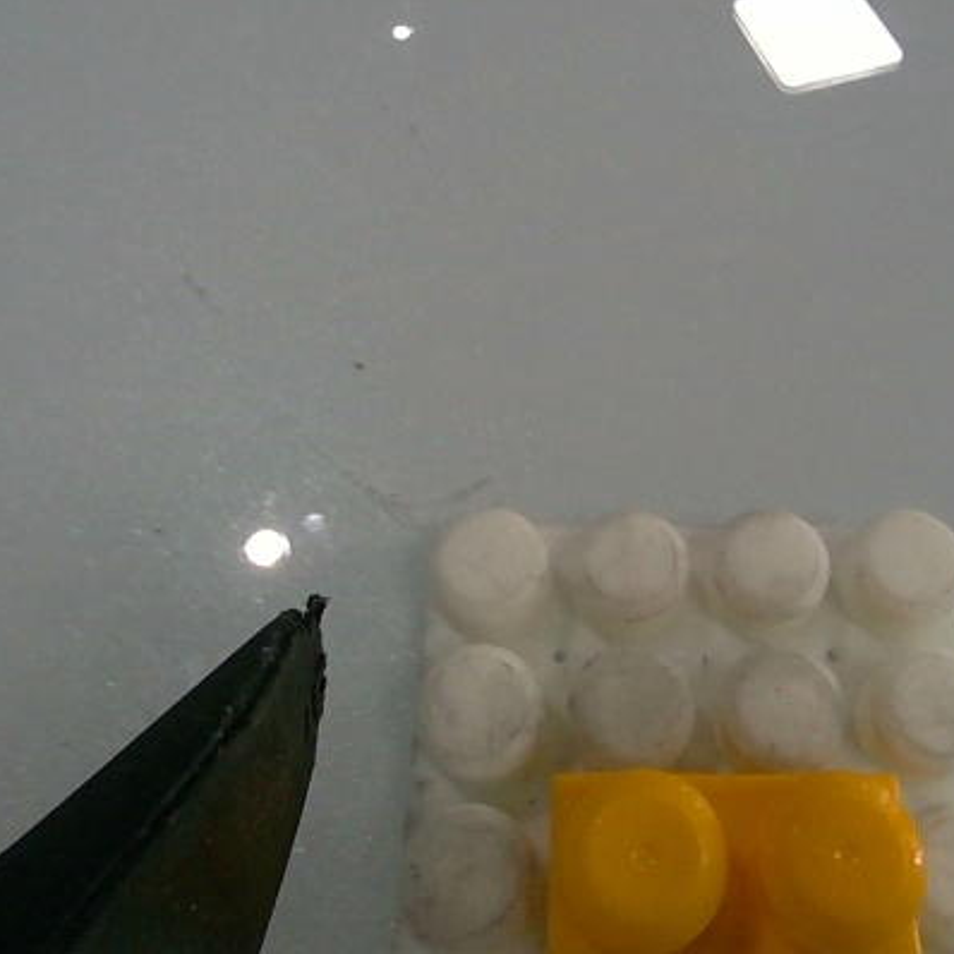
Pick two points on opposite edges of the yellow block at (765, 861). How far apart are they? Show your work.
Real size: about 5.7 cm
Edges: (552, 861), (921, 861)
Apparent size = 921 - 552 = 369 px
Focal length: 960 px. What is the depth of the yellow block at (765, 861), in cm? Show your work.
Depth = focal length * real size / apparent size = 960 * 5.7 / 369 = 14.8 cm
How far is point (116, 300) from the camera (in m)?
0.290
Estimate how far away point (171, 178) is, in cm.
31.9
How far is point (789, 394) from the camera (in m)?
0.271
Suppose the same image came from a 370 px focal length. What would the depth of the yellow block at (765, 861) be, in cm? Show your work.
Depth = focal length * real size / apparent size = 370 * 5.7 / 369 = 5.7 cm
